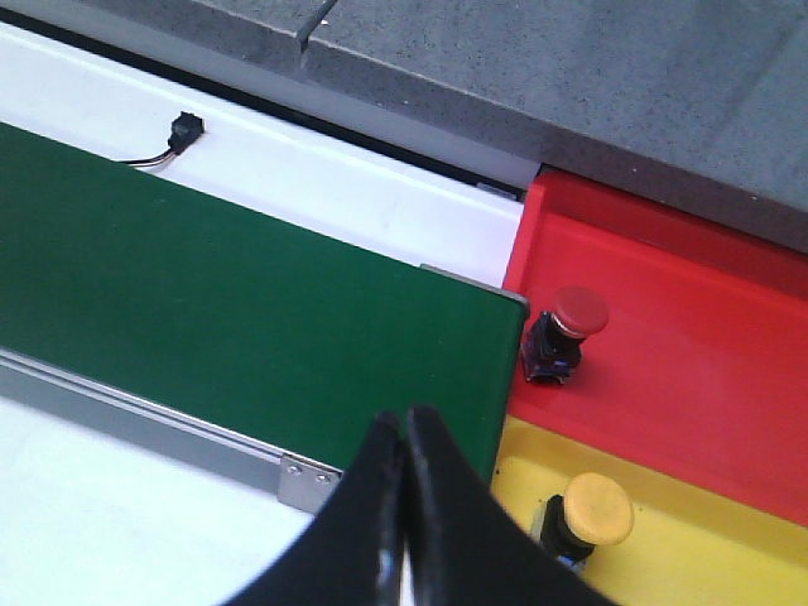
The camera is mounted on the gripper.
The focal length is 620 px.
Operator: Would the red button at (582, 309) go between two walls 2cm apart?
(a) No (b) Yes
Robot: (a) No
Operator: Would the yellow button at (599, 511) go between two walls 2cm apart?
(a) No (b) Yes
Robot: (a) No
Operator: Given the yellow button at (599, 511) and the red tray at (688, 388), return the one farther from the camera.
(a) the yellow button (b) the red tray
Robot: (b) the red tray
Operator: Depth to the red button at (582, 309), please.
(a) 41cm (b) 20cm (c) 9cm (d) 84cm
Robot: (a) 41cm
